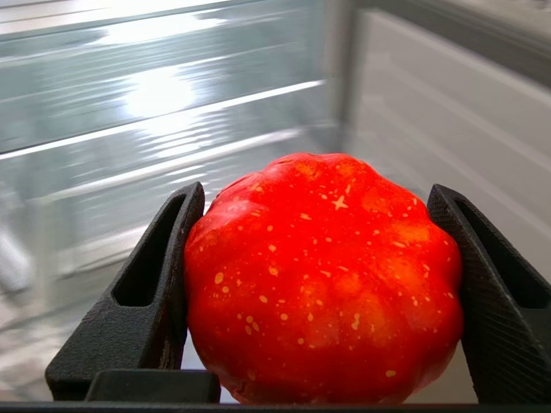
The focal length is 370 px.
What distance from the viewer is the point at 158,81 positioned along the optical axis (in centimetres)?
49.1

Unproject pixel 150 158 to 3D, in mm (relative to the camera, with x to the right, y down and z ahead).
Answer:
(-190, -74, 571)

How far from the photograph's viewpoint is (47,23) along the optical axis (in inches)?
15.02

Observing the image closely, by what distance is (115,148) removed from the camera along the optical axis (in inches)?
20.99

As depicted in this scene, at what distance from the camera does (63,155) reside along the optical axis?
503mm

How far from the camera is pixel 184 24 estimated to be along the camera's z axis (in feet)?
1.473

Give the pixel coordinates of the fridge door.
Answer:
(493, 144)

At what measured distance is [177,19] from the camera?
440mm

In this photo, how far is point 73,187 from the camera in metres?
0.543

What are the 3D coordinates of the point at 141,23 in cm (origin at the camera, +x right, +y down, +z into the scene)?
(-15.4, -21.0, 42.9)

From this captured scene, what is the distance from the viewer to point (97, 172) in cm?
54.6
